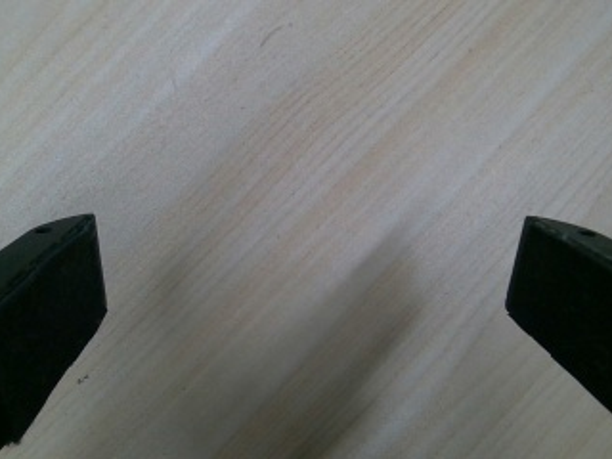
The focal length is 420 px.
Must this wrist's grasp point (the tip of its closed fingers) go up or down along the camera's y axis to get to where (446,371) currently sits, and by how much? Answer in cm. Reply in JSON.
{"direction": "down", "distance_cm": 3.4}

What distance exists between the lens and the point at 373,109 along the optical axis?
126mm

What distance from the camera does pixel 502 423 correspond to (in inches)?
4.82

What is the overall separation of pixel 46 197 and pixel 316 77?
8.4 cm

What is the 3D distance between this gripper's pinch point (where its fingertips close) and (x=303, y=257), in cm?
0.6

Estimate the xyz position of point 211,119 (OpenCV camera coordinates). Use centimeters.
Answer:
(-2.7, -3.2, 11.7)

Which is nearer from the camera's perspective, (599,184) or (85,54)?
(85,54)

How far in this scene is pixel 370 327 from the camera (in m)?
0.119

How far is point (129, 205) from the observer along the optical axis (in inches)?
4.39

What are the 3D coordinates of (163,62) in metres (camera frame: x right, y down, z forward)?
(-0.041, -0.049, 0.117)

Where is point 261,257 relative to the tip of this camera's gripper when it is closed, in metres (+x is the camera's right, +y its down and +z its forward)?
(-0.015, 0.001, 0.003)

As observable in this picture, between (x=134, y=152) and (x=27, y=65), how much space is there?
39 mm

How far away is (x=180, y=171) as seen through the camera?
0.115 meters

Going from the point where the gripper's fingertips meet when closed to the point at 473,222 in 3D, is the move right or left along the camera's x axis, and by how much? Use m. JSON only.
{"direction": "right", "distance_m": 0.047}

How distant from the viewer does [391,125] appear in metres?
0.126

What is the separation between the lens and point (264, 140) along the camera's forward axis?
0.119 meters

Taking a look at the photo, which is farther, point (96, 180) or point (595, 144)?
point (595, 144)

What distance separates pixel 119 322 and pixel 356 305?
6.6cm

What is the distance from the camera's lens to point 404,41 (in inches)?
5.10

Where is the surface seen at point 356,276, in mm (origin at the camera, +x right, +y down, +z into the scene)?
(14, 13, 120)

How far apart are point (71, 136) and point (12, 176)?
19 millimetres

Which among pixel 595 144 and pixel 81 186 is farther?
pixel 595 144

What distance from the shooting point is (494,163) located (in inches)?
5.12

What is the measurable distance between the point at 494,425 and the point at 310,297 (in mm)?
64

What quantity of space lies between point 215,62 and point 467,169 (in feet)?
0.268
